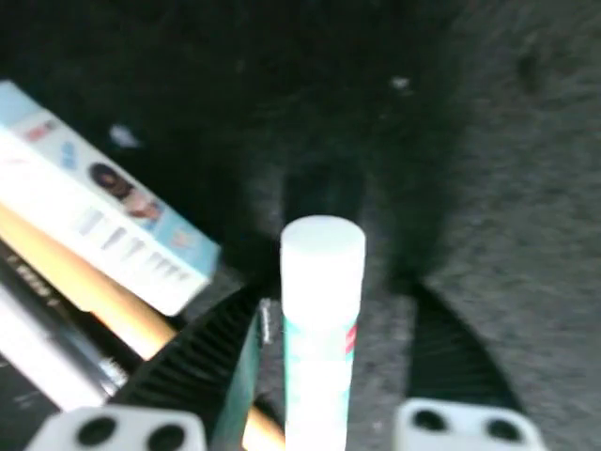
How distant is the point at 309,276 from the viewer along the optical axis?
10.2cm

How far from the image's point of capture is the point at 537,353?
0.429ft

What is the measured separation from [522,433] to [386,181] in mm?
59

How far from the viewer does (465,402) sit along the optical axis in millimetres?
82

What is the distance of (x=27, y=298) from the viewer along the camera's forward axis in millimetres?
123

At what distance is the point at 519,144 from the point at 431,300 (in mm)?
45

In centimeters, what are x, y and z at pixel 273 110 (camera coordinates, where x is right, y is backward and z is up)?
(-0.6, -9.9, 2.6)

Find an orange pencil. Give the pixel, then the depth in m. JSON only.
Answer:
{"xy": [117, 304], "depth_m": 0.120}

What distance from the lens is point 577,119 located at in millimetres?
97

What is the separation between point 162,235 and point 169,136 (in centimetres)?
2.4

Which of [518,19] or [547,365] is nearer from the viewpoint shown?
[518,19]

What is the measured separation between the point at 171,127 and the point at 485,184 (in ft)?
0.256

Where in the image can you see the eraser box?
[104,226]

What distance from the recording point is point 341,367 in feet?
0.388

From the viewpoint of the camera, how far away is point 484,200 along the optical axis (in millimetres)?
107

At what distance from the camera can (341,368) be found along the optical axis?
119 millimetres

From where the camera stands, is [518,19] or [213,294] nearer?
[518,19]

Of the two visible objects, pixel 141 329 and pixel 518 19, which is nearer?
pixel 518 19

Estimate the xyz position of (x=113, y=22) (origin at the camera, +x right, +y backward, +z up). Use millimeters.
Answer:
(-40, -92, 43)
